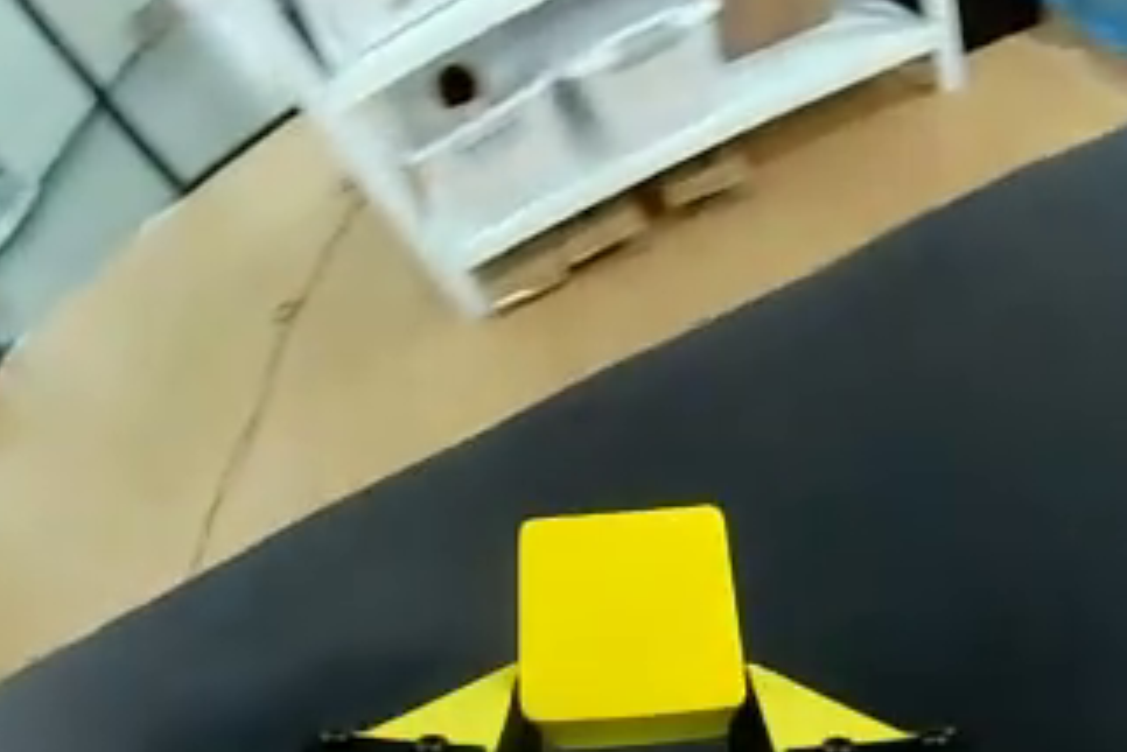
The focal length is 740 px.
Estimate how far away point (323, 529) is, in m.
0.256
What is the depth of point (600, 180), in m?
1.329
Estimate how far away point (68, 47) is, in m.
2.013
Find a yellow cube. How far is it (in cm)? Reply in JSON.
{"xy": [635, 659], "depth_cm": 10.0}
